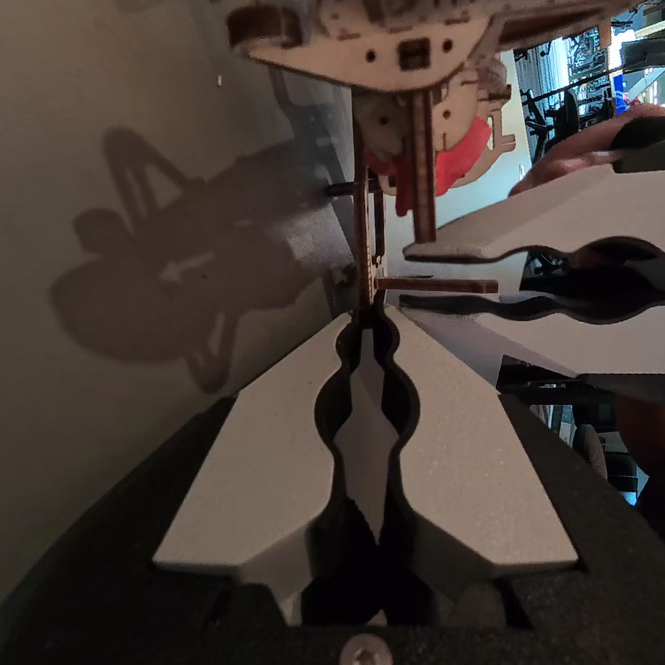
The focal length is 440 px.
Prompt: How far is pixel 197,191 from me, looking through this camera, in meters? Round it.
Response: approximately 0.11 m

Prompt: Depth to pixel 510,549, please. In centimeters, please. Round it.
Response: approximately 6 cm

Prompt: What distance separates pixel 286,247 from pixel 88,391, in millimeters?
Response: approximately 70 mm

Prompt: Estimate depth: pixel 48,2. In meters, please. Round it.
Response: approximately 0.09 m

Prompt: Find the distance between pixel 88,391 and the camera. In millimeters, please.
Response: approximately 85 mm

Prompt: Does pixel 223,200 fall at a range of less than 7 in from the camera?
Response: yes

